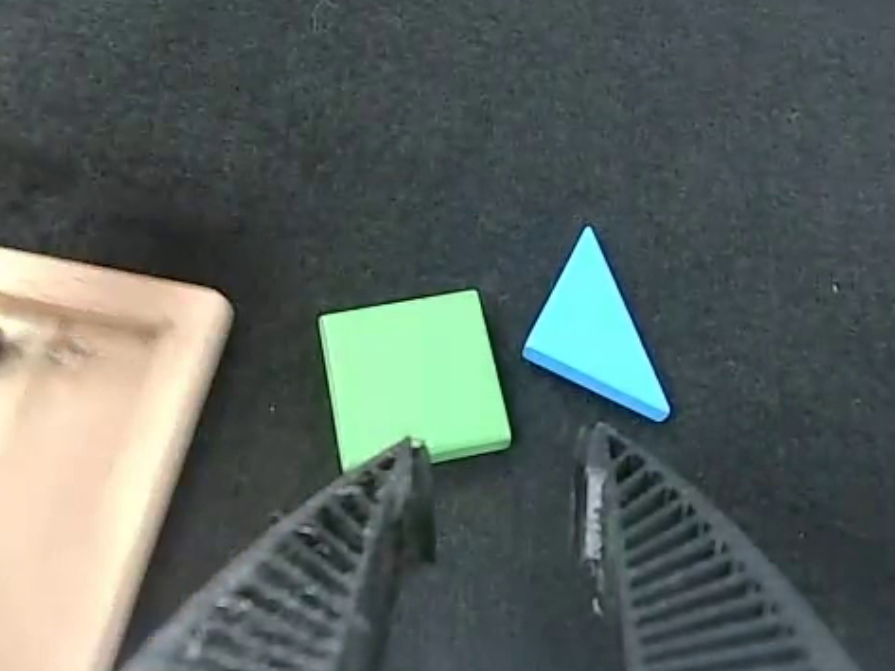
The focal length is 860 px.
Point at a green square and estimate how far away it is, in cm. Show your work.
Pixel: (411, 373)
Endpoints: (332, 396), (495, 368)
Span in pixels = sqrt((495 - 332)^2 + (396 - 368)^2) = 165 px
Actual span ≈ 3.5 cm
Distance = focal length * actual span / span in pixels = 860 * 3.5 / 165 = 18.2 cm
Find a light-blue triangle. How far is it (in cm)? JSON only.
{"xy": [583, 337], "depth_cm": 18.8}
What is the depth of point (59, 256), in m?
0.197
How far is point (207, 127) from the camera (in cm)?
21.3
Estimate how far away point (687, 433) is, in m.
0.190
